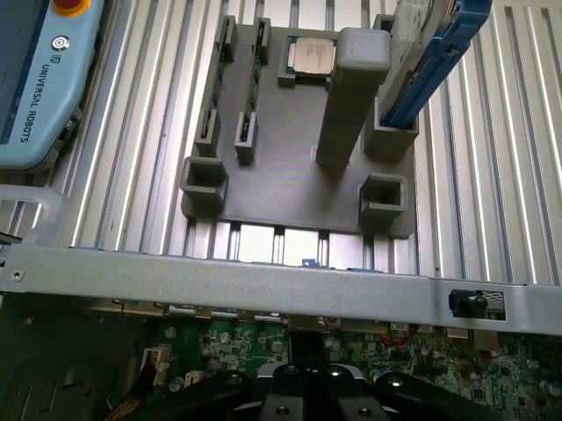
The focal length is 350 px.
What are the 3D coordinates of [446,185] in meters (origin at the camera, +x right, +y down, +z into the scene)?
(0.157, -0.027, 0.325)

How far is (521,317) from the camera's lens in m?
0.119

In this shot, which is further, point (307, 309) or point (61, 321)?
point (61, 321)

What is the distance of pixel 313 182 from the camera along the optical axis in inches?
12.53

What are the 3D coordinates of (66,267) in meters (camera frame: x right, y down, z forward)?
(-0.078, 0.019, 0.125)

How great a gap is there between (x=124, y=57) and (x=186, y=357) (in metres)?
0.312

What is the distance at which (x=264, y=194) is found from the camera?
0.314 metres

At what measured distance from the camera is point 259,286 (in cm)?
12.2

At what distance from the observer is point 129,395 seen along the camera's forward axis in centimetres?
19.4

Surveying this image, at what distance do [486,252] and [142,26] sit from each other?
419mm

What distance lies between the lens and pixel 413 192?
31.8 cm

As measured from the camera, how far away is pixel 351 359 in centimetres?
25.7

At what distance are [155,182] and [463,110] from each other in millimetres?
314

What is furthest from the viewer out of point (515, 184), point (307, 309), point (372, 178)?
point (515, 184)

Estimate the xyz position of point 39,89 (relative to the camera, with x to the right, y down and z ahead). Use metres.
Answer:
(-0.217, -0.113, 0.308)

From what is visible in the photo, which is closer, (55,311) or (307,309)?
(307,309)

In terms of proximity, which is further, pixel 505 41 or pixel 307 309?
pixel 505 41

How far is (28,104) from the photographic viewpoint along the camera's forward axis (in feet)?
0.997

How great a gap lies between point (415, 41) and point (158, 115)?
24.2 cm

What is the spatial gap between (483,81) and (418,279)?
1.098 feet

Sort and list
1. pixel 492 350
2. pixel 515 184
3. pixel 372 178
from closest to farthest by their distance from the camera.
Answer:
pixel 492 350 < pixel 372 178 < pixel 515 184

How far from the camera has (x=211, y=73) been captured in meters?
0.337

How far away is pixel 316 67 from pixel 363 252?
7.39 inches
